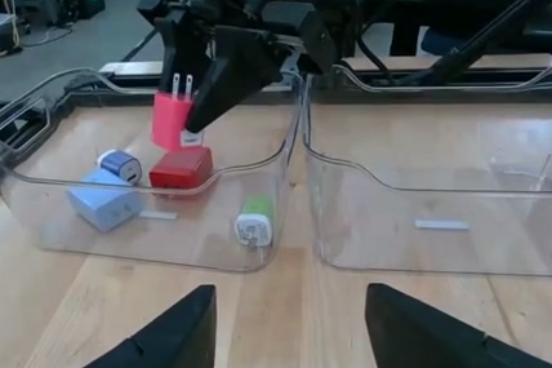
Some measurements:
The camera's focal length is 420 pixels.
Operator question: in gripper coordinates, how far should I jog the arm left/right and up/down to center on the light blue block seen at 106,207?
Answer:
12.1cm left, 4.0cm down
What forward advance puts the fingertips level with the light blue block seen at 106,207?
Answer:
20.6cm
